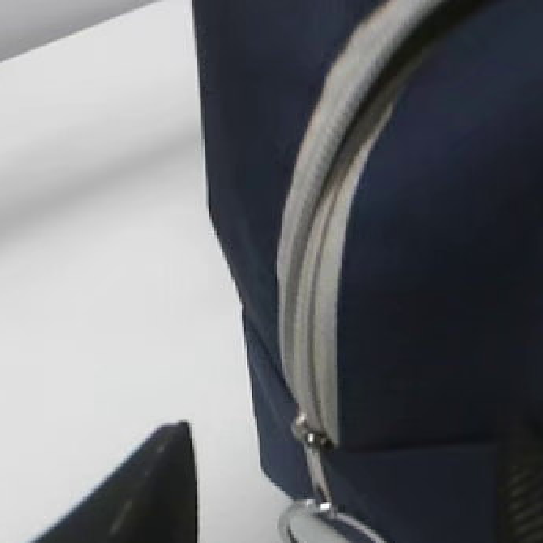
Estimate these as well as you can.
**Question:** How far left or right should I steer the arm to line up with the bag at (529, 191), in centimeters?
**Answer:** right: 3.3 centimeters

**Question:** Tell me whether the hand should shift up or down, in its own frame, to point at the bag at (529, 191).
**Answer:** up

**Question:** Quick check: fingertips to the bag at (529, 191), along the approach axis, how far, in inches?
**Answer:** 1.1 inches

